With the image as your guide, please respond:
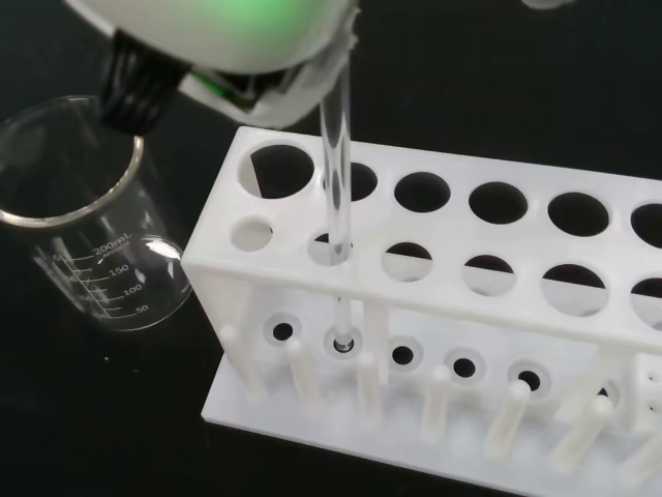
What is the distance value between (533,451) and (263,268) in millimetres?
139

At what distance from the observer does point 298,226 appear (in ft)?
0.77

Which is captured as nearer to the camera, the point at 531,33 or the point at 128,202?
the point at 128,202

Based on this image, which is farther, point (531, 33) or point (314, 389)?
point (531, 33)

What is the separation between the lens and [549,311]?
209 mm

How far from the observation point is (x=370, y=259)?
8.86 inches

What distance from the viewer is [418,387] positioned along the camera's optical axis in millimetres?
284

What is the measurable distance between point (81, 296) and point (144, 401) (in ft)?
0.18

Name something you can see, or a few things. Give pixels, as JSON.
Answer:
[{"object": "glass rod", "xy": [335, 185]}]

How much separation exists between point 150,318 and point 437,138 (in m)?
0.19

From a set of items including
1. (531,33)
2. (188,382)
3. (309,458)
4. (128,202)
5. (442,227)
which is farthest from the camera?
(531,33)

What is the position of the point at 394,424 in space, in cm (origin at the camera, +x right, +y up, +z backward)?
(2.7, -7.6, -27.5)

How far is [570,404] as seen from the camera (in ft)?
0.83

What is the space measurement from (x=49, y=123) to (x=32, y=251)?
0.06m

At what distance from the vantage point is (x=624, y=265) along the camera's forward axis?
218 mm

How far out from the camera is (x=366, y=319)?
23.3cm

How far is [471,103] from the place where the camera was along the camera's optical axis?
385mm

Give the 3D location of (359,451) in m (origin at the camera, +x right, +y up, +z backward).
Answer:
(0.011, -0.087, -0.271)
